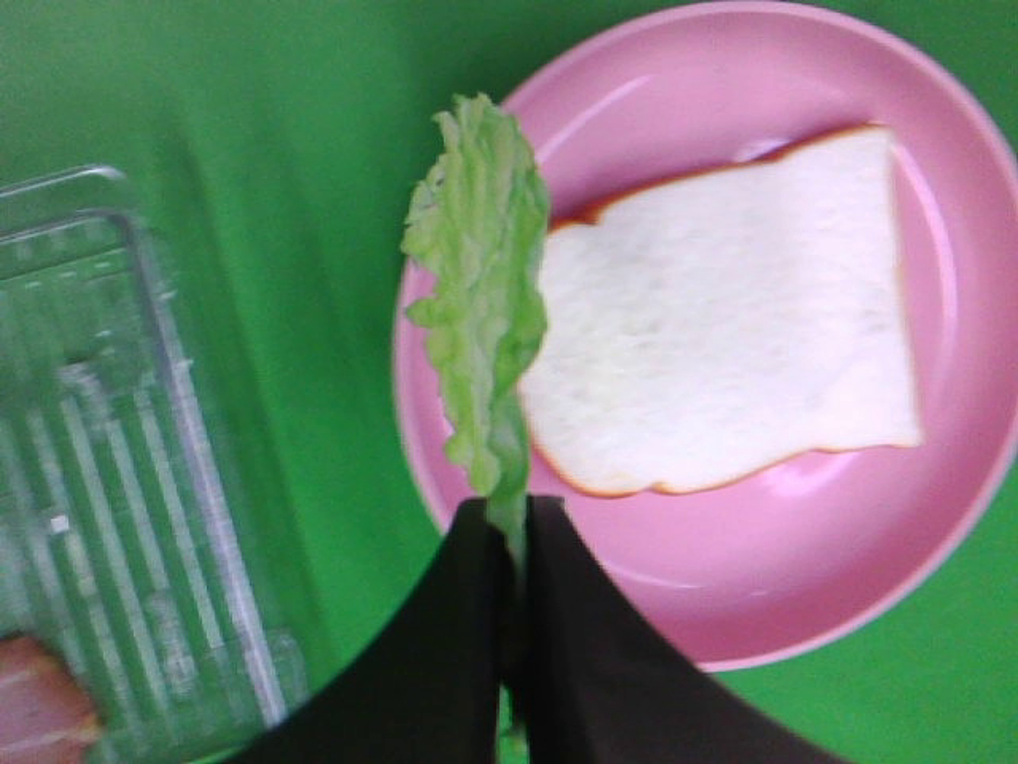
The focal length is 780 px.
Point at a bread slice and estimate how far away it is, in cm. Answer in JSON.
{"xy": [726, 338], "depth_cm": 24.7}
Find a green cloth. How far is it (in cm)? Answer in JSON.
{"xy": [274, 136], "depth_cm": 25.3}
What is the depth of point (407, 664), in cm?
7.5
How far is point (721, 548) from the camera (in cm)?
27.6
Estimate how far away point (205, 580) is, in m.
0.27
